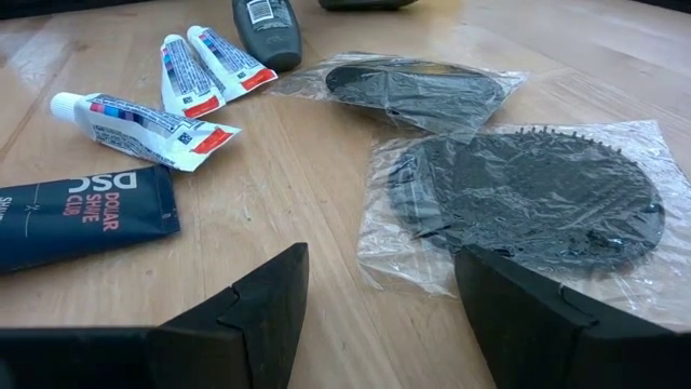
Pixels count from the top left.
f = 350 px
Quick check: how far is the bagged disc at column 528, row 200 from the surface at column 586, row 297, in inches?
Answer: It's about 2.7in.
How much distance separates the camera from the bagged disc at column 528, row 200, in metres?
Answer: Around 0.131m.
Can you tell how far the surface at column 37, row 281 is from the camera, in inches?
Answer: I'd estimate 4.7in.
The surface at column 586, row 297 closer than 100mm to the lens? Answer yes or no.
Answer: Yes
